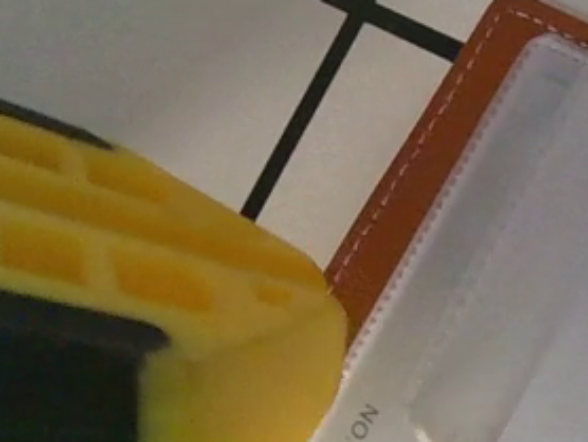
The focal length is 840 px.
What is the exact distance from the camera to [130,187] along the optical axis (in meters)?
0.111

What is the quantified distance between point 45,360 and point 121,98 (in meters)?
0.113

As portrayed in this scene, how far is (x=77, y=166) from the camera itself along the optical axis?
0.108 m

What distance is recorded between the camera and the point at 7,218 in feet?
0.285

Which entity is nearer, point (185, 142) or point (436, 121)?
point (436, 121)

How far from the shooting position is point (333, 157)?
0.150 meters

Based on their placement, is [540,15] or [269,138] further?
[269,138]

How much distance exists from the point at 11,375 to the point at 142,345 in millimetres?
11

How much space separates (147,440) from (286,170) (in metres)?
0.084

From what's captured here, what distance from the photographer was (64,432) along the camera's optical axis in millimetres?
73

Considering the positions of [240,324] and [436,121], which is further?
[436,121]

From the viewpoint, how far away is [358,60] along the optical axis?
0.151 metres

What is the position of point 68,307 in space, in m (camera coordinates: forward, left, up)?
(0.076, 0.019, -0.007)

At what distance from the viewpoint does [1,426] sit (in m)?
0.070

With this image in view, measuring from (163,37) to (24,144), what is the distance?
0.073 m

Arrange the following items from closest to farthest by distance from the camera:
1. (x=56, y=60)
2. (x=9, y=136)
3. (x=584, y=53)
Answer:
1. (x=9, y=136)
2. (x=584, y=53)
3. (x=56, y=60)

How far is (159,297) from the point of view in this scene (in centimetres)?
9.2

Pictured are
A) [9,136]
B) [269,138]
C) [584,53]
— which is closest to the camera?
[9,136]

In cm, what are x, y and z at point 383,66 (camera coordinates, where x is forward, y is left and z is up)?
(14.8, -1.6, 2.7)

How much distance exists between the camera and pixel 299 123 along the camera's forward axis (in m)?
0.155

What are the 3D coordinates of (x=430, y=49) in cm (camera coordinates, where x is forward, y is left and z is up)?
(14.4, -2.4, 3.0)

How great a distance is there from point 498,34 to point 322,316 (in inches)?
2.52
